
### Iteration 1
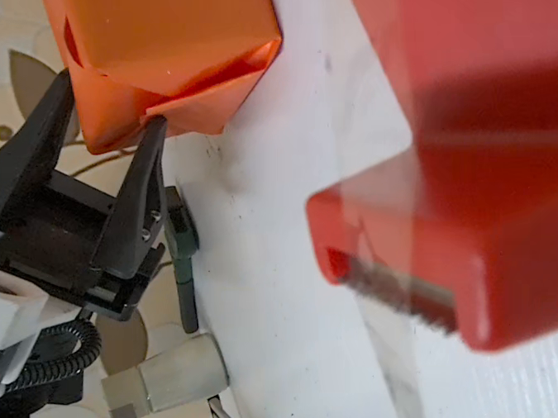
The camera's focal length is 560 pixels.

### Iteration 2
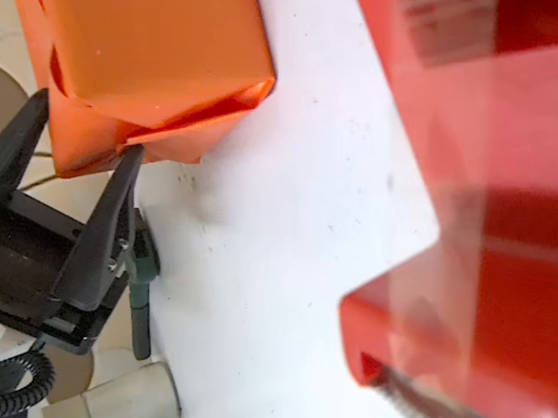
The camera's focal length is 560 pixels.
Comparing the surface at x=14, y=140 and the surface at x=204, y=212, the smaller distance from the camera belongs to the surface at x=14, y=140.
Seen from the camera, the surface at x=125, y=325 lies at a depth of 80.2 cm.
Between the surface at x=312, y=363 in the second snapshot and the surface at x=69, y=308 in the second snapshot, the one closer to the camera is the surface at x=312, y=363 in the second snapshot.
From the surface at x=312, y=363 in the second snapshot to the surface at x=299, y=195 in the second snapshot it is 8.1 cm.
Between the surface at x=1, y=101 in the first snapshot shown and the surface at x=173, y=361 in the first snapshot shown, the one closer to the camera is the surface at x=173, y=361 in the first snapshot shown.
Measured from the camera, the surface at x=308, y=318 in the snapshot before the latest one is 33.1 cm away.
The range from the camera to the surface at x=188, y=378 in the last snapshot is 57.9 cm.
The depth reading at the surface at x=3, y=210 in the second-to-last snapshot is 32.7 cm.
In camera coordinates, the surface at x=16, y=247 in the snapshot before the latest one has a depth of 33.8 cm.
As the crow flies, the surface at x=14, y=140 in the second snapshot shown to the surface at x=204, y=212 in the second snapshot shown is 12.4 cm.
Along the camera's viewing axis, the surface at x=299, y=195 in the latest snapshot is 25.3 cm out.
